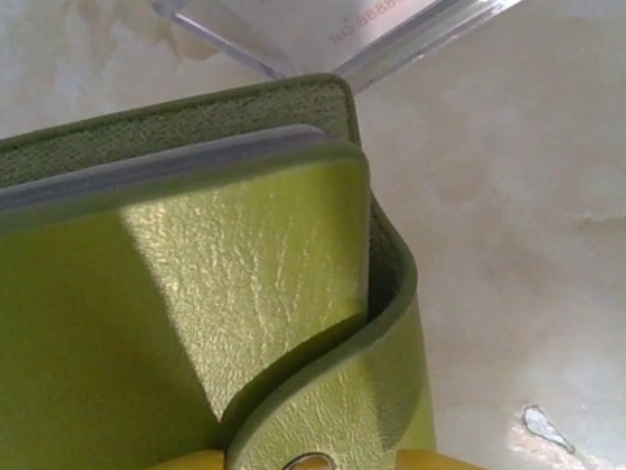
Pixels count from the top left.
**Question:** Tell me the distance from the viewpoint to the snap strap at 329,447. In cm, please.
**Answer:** 8.7cm

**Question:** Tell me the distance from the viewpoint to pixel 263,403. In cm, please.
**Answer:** 8.2cm

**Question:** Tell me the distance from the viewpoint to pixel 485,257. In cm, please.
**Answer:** 13.2cm

